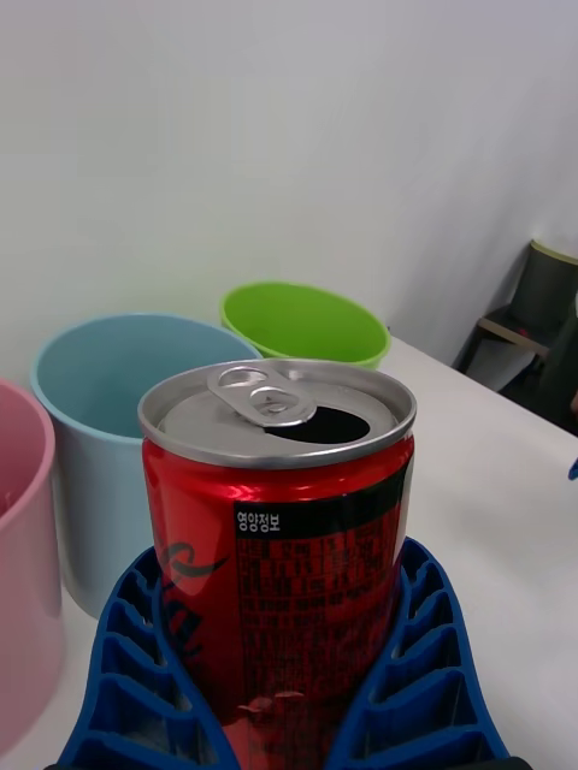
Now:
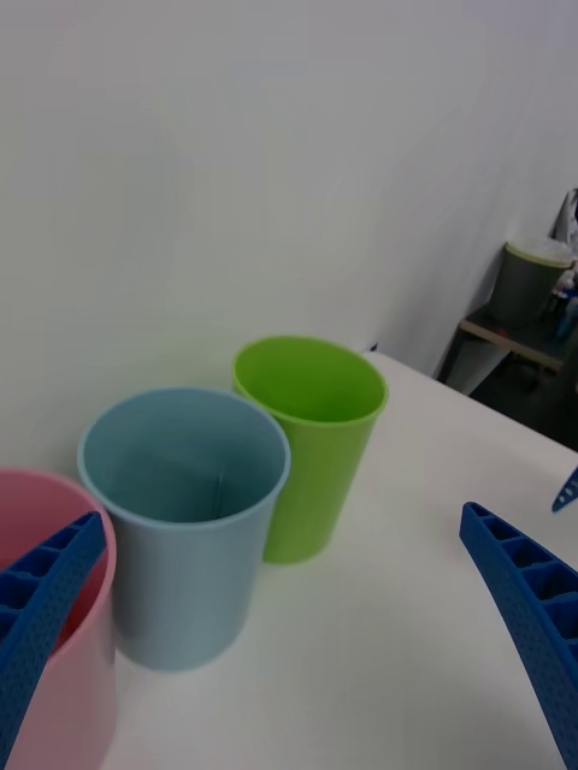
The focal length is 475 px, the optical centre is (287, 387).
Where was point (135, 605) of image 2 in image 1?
[85, 542]
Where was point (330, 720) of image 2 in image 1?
hidden
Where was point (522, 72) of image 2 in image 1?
[559, 47]
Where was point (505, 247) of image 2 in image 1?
[530, 244]
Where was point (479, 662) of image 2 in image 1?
[474, 650]
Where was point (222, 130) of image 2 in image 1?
[223, 43]
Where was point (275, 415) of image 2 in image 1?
[260, 348]
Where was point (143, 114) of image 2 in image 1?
[133, 4]
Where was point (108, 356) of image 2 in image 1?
[88, 283]
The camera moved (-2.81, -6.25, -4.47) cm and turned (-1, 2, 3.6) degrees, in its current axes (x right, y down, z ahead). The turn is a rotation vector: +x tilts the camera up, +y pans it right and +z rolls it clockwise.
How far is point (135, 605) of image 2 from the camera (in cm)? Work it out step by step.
Same point in image 1: (85, 542)
Lens distortion: small
Without the rotation = (85, 542) rotated by (1, -2, -3.6) degrees = (76, 548)
Disparity in x = 76 - 135 = -59 px
Pixels from centre = 76 - 287 = -211 px
Depth = (focal length * move right - pixels from centre * move ahead) / disparity = (475 * (-2.81) - (-211) * (-4.47)) / (-59) = (-1334.75 - 943.17) / (-59) = -2277.92 / (-59) = 38.6 cm
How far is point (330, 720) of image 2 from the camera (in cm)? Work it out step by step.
Same point in image 1: hidden, so can't triangulate
Depth by eye ~ 42.8 cm
